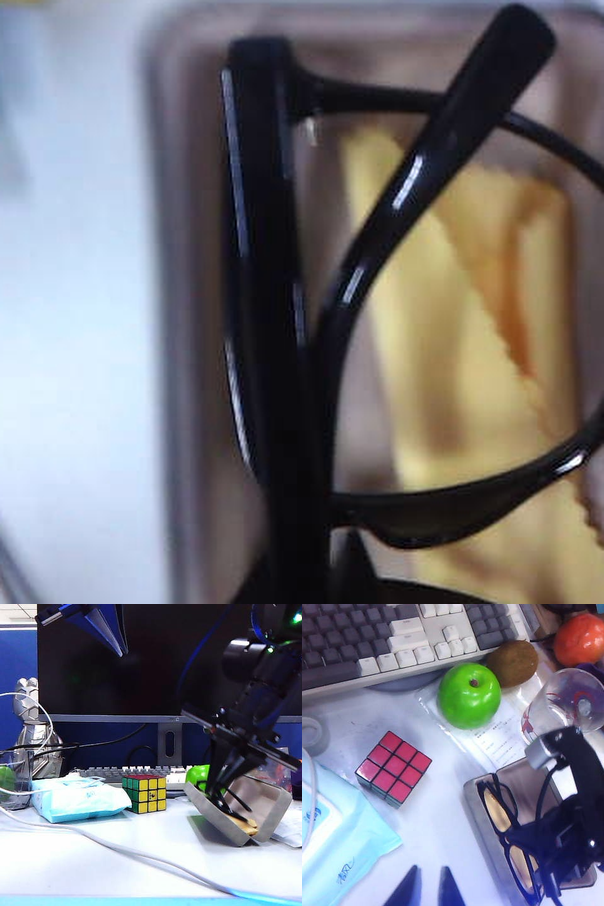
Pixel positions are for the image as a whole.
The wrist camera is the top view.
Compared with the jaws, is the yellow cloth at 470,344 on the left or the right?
Right.
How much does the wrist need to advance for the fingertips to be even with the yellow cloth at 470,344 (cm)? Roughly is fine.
2 centimeters.
